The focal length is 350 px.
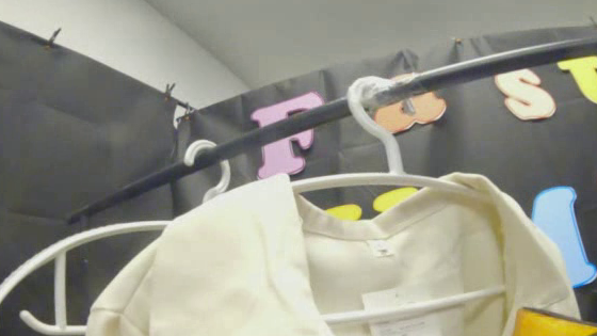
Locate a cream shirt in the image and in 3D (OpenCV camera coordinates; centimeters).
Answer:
[293, 330], at (-0.2, 8.1, 13.5)

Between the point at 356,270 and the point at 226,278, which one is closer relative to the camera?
the point at 226,278

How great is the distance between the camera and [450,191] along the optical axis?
0.882 ft

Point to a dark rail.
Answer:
(518,58)

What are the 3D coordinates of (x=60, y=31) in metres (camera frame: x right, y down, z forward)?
(-0.940, -0.664, 1.025)

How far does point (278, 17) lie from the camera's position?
7.098 ft

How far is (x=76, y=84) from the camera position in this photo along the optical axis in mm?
1034

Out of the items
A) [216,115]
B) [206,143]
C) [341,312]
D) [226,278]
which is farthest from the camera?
[216,115]

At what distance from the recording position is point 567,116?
0.732 meters

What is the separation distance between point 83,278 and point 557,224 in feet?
4.243

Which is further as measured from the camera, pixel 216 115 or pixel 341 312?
pixel 216 115

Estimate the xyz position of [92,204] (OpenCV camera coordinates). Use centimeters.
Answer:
(-32.8, 5.7, 46.9)

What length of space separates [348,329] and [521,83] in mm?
1005

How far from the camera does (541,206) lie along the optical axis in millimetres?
695

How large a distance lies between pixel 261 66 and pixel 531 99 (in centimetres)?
215.0

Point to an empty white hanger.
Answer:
(60, 271)

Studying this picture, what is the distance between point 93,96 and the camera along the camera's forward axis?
109.3cm

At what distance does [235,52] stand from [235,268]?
2582 millimetres

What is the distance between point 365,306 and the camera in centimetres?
21.9

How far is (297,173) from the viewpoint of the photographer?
113.0 cm
